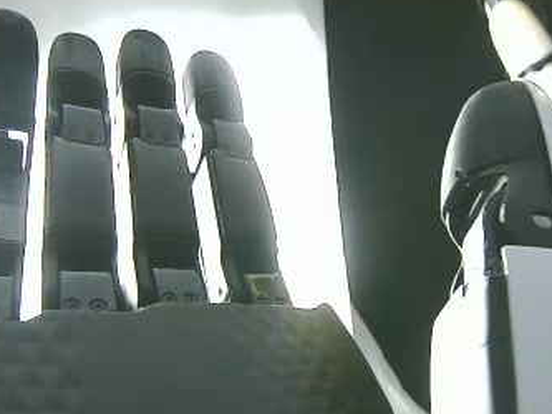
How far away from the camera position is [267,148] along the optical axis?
56.1cm

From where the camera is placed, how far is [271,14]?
578 millimetres

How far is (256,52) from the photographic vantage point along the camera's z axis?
1.839ft

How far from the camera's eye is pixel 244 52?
551mm

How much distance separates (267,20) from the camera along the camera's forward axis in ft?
1.88
